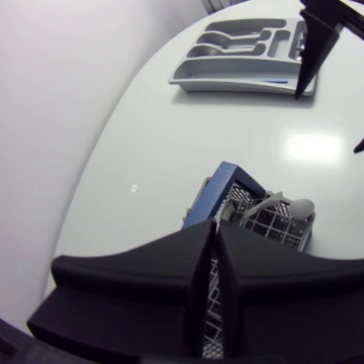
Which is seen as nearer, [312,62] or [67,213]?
[312,62]

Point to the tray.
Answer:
(193, 74)

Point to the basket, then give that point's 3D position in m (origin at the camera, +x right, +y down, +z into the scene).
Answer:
[207, 192], at (0.021, 0.009, 0.184)

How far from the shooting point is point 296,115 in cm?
39.3

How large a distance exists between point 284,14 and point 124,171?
2.258 ft

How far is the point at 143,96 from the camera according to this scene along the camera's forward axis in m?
0.689

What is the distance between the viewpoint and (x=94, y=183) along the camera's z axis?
640 millimetres

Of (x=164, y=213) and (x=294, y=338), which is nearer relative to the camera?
(x=294, y=338)

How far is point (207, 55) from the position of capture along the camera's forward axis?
0.580 m

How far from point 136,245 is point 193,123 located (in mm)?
303

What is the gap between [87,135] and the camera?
706mm

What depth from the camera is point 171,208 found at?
464 millimetres

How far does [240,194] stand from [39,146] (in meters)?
0.590

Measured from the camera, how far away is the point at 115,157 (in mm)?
635

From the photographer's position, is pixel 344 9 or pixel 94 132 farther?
pixel 94 132

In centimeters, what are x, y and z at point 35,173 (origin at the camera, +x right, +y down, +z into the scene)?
(-43.6, -1.6, 58.1)

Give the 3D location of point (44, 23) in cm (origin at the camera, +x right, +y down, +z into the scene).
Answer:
(-43.5, -44.7, 46.7)

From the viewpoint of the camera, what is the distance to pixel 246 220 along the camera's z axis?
25.3cm

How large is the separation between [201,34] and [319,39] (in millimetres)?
570
